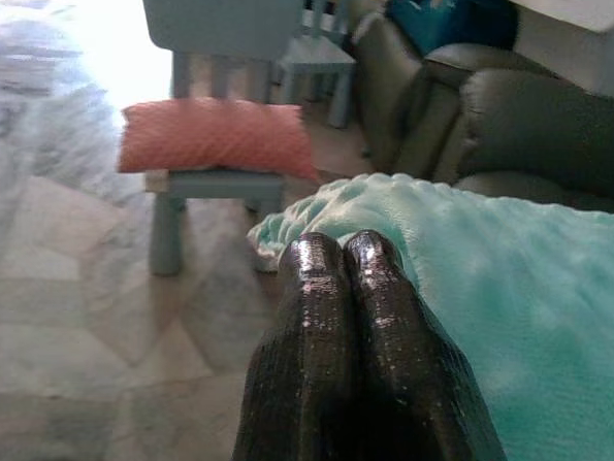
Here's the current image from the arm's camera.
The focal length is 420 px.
Query: Find the distance between the point at [501, 293] and the camera.
Result: 11.3 cm
Query: What's the distance from my viewpoint to the point at [511, 298]?
Result: 11.3 cm
Query: At what distance from the camera does the point at [161, 417] appear?
Result: 88.3 cm
Query: The point at [207, 271] closer than the point at [32, 167]? Return a boolean.
Result: true
Query: What's the camera's distance to the point at [562, 234]?
Result: 15.3 cm
Query: The point at [79, 321] is how far from the camera?
Result: 99.9 cm
